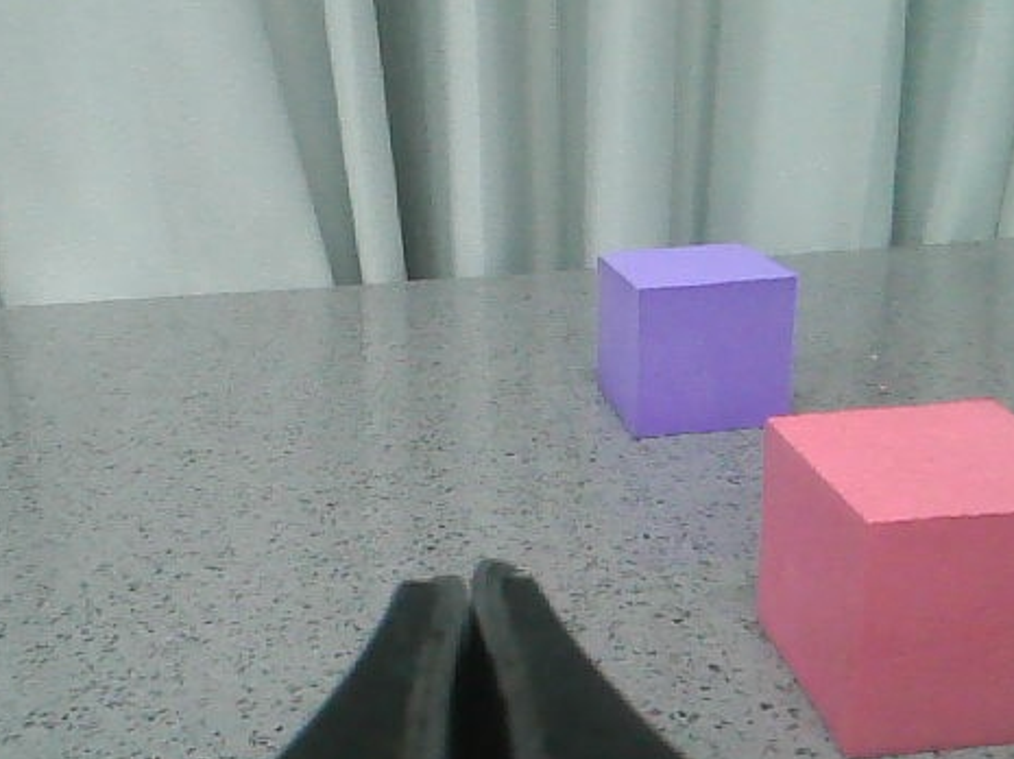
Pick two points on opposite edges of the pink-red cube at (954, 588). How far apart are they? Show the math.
Real size ≈ 8.2 cm
Edges: (939, 403), (967, 744)
Size in pixels = √((967 − 939)² + (744 − 403)²) = 342 px
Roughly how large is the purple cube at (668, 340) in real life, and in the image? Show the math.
Real size ≈ 8.0 cm
Edges: (598, 340), (792, 340)
Size in pixels = 792 − 598 = 194 px
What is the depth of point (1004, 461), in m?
0.241
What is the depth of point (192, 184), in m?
0.629
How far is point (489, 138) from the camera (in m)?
0.642
